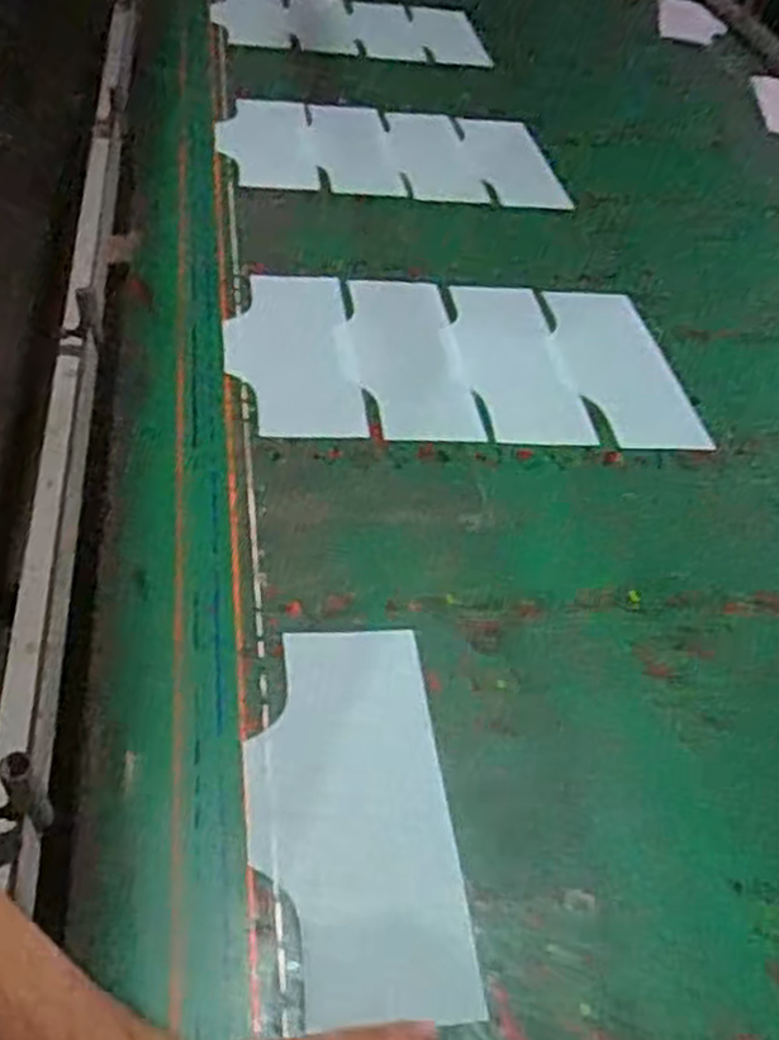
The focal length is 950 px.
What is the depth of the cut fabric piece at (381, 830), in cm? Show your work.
Edges: (308, 633), (386, 1021)
Physical size: about 26.7 cm
Size in pixels = sqrt((386 - 308)^2 + (1021 - 633)^2) = 396 px
Depth = focal length * physical size / size in pixels = 950 * 26.7 / 396 = 64.1 cm
